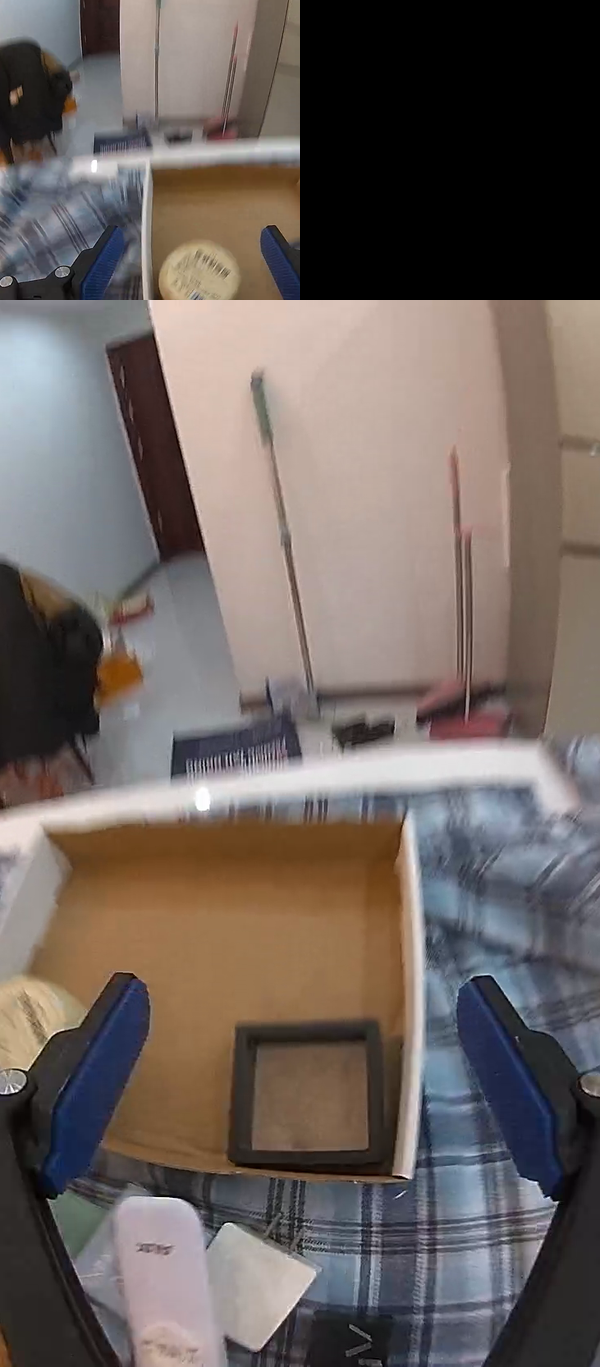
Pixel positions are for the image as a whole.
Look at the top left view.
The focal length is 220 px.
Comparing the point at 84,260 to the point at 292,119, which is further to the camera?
the point at 292,119

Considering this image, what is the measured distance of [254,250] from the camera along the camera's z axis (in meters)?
0.212

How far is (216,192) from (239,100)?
1.567m

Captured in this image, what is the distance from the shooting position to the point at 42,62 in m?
1.116

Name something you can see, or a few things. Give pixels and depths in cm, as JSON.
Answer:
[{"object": "printed label", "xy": [199, 279], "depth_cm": 15.4}, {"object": "shallow cardboard box", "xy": [228, 200], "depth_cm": 27.0}]

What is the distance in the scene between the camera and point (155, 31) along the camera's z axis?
1.350 m

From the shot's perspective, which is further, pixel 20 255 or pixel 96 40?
pixel 96 40

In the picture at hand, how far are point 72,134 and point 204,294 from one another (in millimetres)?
1826

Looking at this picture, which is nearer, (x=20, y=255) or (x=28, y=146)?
(x=20, y=255)

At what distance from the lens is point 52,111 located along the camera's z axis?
1260 millimetres

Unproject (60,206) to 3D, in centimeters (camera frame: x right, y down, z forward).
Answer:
(-11.8, 6.9, 25.9)

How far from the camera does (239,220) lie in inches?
9.65

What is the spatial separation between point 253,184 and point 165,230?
0.146m

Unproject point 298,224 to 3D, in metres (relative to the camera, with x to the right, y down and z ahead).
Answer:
(0.196, 0.099, 0.229)

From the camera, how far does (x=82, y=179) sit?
31.3cm

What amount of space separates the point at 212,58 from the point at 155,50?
1.336 feet

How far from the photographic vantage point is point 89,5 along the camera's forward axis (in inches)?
130.42

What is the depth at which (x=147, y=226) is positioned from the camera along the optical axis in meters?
0.214
